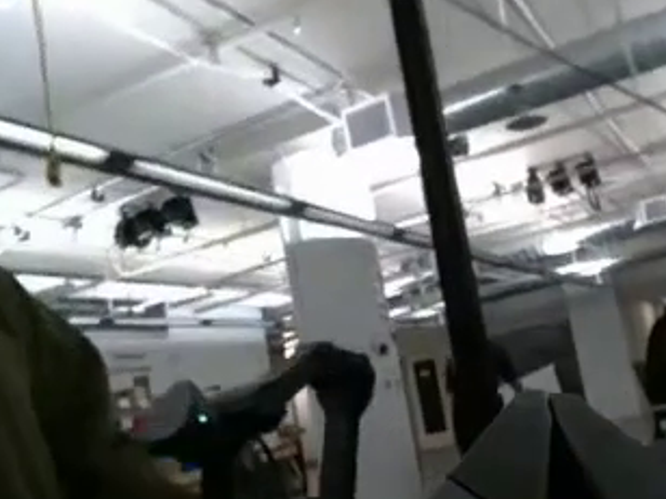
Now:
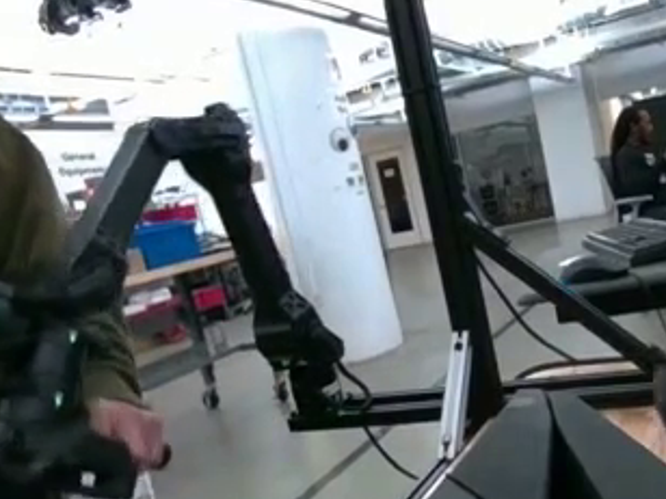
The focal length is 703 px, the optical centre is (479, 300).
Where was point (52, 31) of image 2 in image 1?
[125, 244]
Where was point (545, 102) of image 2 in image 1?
[578, 306]
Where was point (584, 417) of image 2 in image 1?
on the gripper
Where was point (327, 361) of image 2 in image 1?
out of view
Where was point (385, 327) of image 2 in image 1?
out of view
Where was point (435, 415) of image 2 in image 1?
out of view
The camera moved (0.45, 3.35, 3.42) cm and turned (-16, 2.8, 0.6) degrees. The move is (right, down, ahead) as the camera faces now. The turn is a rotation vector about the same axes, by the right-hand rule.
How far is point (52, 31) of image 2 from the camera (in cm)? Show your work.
Same point in image 1: (125, 244)
Lens distortion: small
Corrected for the turn = (125, 244) rotated by (16, -2.8, -0.6) degrees = (54, 36)
Shift in y = 36 - 31 = 5 px, too small to triangulate
Estimated depth ≈ 364.5 cm
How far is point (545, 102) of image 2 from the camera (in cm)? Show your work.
Same point in image 1: (578, 306)
Lens distortion: small
Corrected for the turn = (578, 306) rotated by (16, -2.8, -0.6) degrees = (545, 105)
Shift in y = 105 - 102 = 3 px, too small to triangulate
Estimated depth ≈ 502.0 cm
